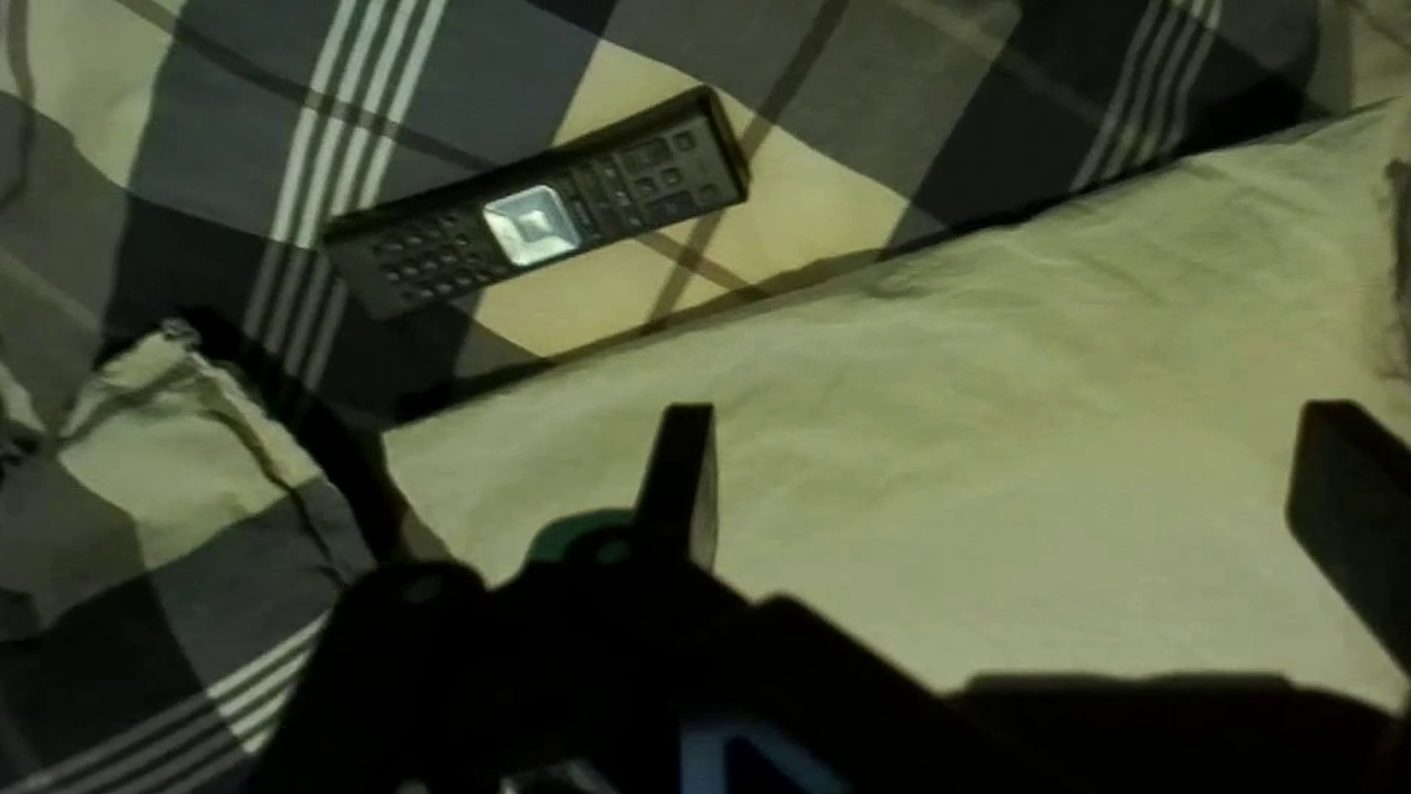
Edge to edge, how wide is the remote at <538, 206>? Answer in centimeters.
4.7 centimeters
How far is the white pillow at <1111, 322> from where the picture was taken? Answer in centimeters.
46.9 centimeters
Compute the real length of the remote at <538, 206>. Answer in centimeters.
18.9 centimeters
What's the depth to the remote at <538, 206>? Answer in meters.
0.470 meters
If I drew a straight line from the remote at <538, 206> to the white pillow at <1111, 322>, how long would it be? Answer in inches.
10.0 inches
